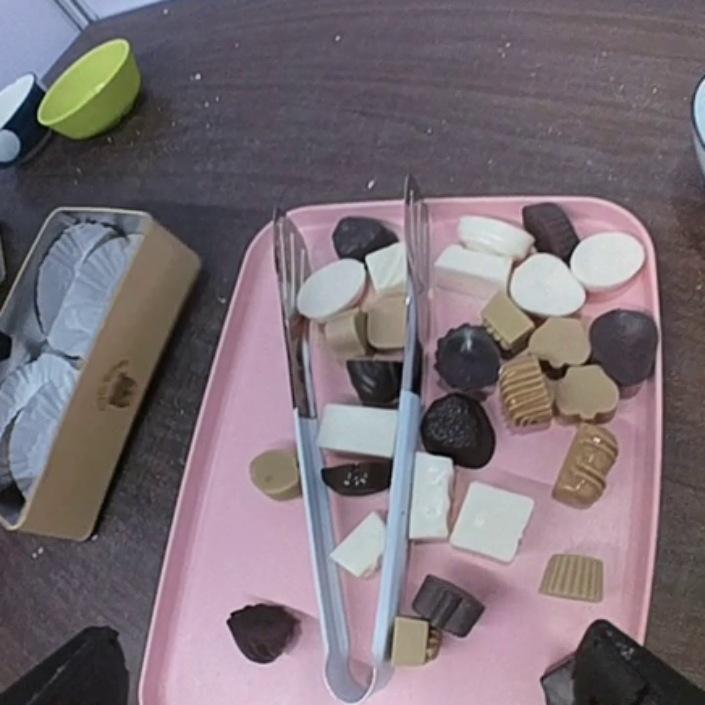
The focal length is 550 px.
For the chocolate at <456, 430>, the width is 1.3 inches.
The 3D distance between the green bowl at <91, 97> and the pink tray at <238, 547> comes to 15.6 inches.
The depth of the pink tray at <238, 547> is 10.1 inches.
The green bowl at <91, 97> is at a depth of 16.0 inches.
